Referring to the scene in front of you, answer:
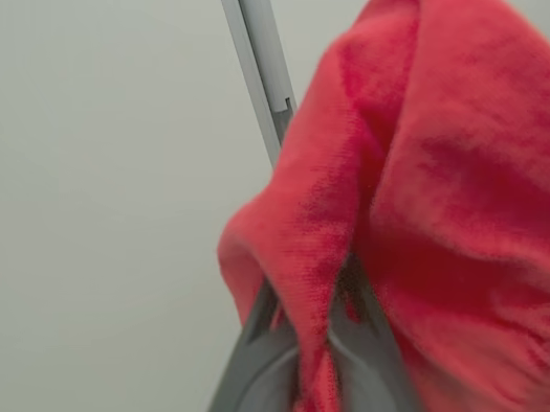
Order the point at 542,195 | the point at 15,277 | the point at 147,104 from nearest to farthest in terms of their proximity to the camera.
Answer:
the point at 542,195 < the point at 15,277 < the point at 147,104

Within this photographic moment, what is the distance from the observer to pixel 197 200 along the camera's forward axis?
0.69m

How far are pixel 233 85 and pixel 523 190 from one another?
649mm

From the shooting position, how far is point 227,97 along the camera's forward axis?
0.70m

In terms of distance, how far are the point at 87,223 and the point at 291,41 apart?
1.257 ft

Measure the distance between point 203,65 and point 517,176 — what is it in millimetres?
628

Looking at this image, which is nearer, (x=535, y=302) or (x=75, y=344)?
(x=535, y=302)

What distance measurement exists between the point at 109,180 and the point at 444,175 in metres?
0.57

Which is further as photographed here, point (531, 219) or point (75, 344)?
point (75, 344)

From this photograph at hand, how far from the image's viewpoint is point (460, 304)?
8.9 cm

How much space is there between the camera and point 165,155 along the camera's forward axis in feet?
2.14

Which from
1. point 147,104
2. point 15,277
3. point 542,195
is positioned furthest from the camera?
point 147,104

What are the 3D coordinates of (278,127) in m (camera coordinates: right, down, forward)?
(0.006, -0.118, 0.768)

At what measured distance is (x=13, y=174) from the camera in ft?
1.80

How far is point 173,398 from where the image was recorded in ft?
2.32

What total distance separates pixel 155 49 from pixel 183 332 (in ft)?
1.20

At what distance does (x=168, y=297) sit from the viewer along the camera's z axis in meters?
0.68

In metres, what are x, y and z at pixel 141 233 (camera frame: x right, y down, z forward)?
(-0.162, 0.034, 0.647)

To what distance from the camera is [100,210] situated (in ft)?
2.00

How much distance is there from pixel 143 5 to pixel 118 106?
12.0 cm

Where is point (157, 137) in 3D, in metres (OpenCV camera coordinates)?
(-0.141, -0.084, 0.644)

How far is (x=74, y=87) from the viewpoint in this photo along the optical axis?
57.6cm

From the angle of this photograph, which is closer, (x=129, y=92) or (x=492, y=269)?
(x=492, y=269)
